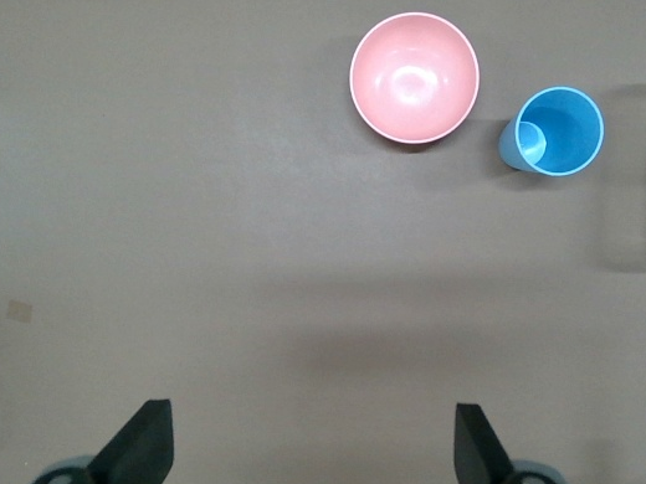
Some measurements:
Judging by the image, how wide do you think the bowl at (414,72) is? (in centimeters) 13.4 centimetres
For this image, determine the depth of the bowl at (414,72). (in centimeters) Depth: 53.9 centimetres.
